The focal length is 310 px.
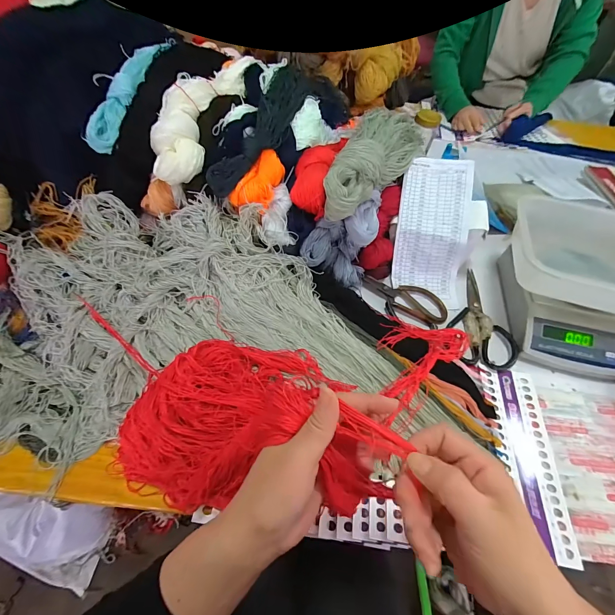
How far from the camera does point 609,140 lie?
1.014 meters

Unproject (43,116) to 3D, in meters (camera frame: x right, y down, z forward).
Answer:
(-0.374, -0.270, 0.436)

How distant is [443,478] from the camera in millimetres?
194

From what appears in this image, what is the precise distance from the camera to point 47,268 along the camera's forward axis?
44.1 centimetres

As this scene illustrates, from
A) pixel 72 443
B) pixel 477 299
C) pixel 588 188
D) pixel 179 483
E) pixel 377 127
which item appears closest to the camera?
pixel 179 483

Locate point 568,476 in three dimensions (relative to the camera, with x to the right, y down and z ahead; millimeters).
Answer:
(348, 225, 410)

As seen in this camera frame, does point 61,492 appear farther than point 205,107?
No

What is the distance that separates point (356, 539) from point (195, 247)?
17.15 inches

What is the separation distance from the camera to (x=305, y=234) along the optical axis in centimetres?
49.5

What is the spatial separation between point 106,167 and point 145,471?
437 millimetres

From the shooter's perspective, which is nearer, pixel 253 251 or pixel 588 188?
pixel 253 251

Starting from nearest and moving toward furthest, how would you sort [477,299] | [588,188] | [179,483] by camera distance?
[179,483]
[477,299]
[588,188]

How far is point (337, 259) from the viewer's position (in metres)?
0.542

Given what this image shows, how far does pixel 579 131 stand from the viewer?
1.033 metres

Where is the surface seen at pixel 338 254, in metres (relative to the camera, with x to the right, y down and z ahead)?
(0.055, -0.093, 0.543)

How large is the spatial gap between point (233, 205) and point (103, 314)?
0.247 metres

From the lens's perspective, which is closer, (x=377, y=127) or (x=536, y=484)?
(x=536, y=484)

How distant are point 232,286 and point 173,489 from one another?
262mm

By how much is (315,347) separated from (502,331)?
338 millimetres

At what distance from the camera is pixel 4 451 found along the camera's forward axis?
1.291ft

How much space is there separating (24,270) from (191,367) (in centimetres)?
28.8

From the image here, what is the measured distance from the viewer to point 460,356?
19.31 inches

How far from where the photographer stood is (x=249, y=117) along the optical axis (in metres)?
0.458
